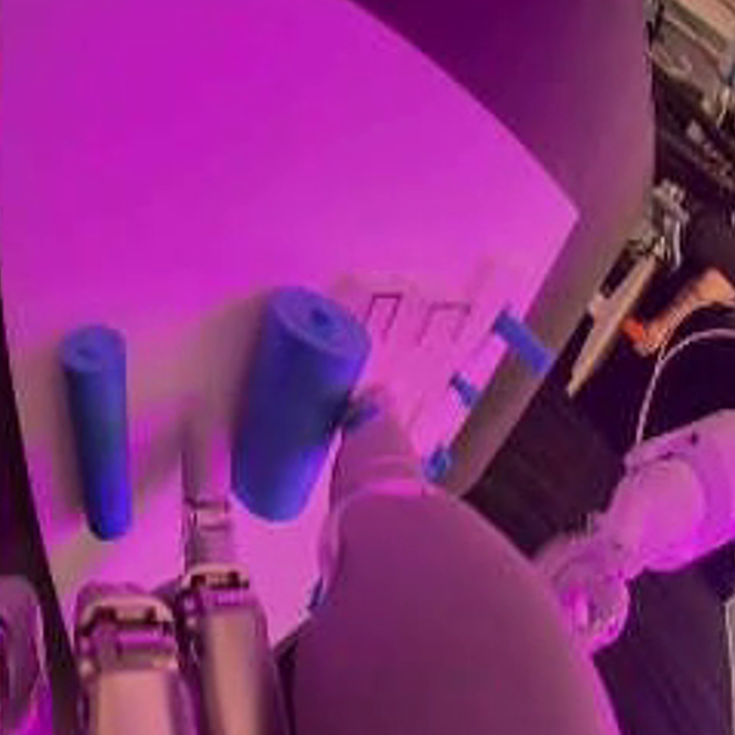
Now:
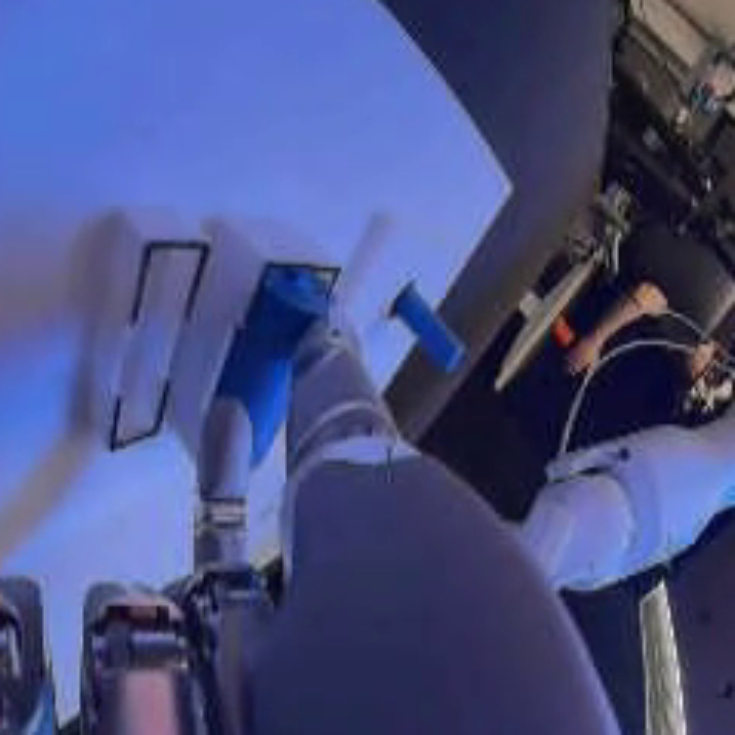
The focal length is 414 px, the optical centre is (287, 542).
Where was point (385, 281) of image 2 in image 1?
[490, 307]
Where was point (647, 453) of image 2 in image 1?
[715, 436]
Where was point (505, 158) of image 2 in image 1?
[571, 192]
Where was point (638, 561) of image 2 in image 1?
[712, 539]
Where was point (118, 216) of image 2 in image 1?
[346, 275]
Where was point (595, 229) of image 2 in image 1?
[654, 221]
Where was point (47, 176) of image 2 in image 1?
[317, 248]
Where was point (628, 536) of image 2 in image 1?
[702, 516]
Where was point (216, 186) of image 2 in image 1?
[397, 253]
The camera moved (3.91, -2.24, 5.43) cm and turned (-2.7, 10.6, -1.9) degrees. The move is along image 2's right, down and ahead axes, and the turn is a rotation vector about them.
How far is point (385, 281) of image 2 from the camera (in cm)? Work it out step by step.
In image 1: (490, 307)
Lens distortion: too large to triangulate
Estimated depth ≈ 19.0 cm
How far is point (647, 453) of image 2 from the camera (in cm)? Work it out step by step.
In image 1: (715, 436)
Lens distortion: too large to triangulate
Estimated depth ≈ 31.1 cm
